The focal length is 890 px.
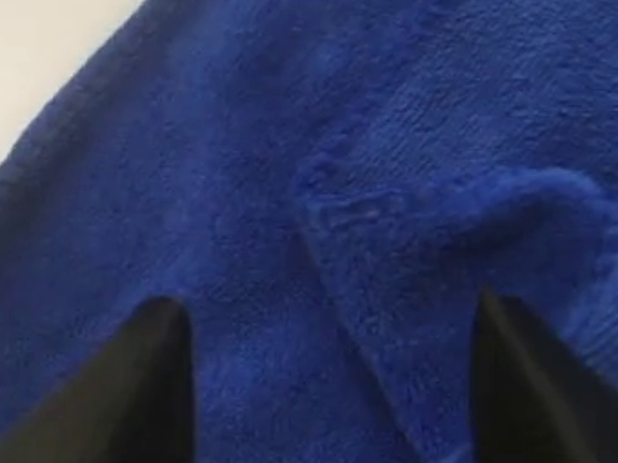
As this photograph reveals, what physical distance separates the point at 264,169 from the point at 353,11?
0.115ft

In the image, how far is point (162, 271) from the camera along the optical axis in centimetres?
18.2

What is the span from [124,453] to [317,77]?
94mm

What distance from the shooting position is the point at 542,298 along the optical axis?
159 millimetres

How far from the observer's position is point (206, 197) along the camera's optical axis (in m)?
0.177

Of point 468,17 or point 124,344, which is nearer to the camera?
point 124,344

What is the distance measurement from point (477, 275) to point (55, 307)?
0.290ft

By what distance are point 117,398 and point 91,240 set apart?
9.9cm

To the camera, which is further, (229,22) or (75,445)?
(229,22)

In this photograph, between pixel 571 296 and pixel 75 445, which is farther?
pixel 571 296

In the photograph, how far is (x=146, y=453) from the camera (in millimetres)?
100

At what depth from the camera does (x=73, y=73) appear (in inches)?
7.14

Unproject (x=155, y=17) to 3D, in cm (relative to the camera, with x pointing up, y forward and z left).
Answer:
(4.3, 17.6, 3.1)

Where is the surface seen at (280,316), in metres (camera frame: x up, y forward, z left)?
(-0.016, 0.176, 0.005)

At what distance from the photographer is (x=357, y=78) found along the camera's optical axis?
16.6 cm

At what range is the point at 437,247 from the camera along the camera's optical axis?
6.42 inches

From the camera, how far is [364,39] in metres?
0.165

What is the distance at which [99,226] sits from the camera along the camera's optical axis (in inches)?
7.30

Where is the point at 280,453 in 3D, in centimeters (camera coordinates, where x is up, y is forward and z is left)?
(-4.2, 17.9, 0.5)

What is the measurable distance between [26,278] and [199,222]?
0.137 feet
